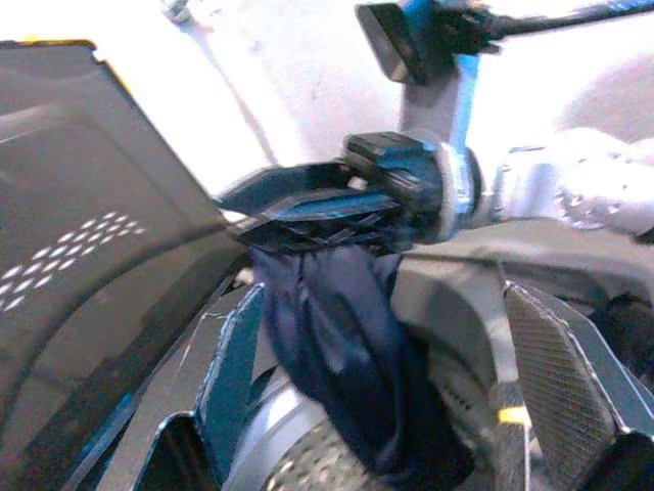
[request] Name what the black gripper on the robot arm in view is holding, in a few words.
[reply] A dark navy cloth
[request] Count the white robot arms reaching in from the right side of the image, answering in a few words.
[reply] One white arm
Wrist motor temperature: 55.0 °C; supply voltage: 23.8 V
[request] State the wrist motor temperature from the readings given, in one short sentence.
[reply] The wrist motor temperature is 55.0 °C.
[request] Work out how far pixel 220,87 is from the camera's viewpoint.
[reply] 66.2 centimeters
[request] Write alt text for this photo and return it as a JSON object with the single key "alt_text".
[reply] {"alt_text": "A robot arm with a black gripper holds a dark navy cloth above a round metal drum with holes in it."}
